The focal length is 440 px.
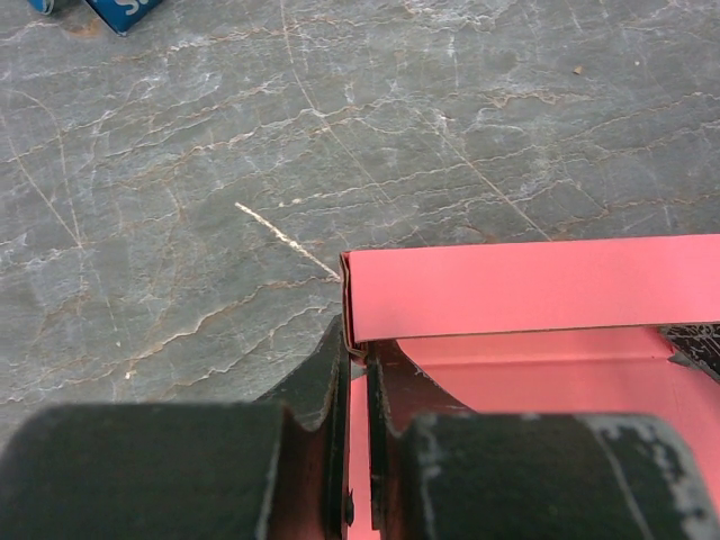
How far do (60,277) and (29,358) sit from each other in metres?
0.037

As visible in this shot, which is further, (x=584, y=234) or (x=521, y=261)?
(x=584, y=234)

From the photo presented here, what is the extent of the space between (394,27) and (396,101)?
4.3 cm

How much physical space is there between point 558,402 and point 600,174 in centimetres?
10.1

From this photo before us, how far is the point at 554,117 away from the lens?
0.664 ft

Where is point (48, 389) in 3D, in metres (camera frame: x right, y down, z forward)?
(-0.136, 0.051, 0.186)

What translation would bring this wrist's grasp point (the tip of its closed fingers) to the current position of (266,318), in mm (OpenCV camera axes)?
(-41, 1, 39)

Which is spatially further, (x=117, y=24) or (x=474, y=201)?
(x=117, y=24)

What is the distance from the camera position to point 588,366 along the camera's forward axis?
0.176 metres

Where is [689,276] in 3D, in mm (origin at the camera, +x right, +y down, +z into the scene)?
(75, 1, 102)

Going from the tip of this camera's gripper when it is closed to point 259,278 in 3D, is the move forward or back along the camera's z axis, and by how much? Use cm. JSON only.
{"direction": "forward", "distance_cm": 4.3}

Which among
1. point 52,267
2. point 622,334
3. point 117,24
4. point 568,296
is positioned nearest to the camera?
point 568,296

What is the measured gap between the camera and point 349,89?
212 mm

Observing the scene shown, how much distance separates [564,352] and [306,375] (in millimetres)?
124

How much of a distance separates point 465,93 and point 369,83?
0.046 metres

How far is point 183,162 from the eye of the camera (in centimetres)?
20.8

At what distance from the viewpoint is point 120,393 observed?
184 mm

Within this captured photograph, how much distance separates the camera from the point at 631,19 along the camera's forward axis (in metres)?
0.213

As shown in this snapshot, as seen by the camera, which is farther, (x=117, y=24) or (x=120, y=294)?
(x=117, y=24)

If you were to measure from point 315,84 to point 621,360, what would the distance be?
0.184 meters

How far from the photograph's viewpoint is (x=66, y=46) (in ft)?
0.750

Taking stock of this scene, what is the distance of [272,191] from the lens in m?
0.202

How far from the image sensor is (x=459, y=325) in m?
0.100

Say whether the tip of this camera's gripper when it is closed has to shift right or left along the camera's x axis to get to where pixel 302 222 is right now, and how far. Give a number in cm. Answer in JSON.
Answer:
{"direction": "left", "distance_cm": 2.7}

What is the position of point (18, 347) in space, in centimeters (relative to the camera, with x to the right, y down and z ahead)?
(-15.3, 3.3, 19.1)

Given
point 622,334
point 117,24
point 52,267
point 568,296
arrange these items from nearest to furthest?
point 568,296 → point 622,334 → point 52,267 → point 117,24

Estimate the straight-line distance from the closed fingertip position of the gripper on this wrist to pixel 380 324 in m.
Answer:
0.047
